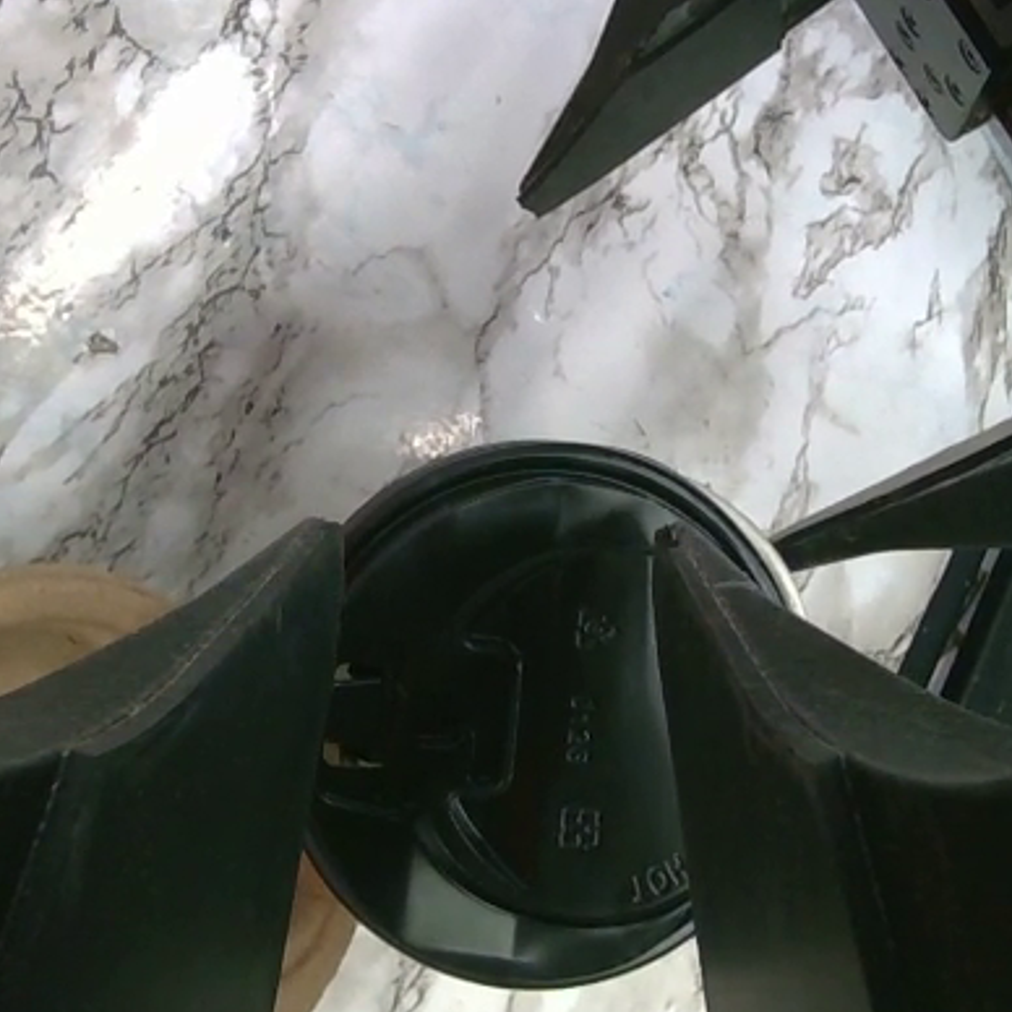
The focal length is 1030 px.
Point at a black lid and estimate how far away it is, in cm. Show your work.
Pixel: (507, 796)
Edges: (446, 975), (600, 447)
Size in pixels = sqrt((600 - 446)**2 + (975 - 447)**2) = 550 px
Actual size ~ 8.3 cm
Depth = focal length * actual size / size in pixels = 1030 * 8.3 / 550 = 15.5 cm
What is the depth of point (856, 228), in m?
0.373
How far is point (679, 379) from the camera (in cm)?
32.9
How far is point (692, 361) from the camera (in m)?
0.332
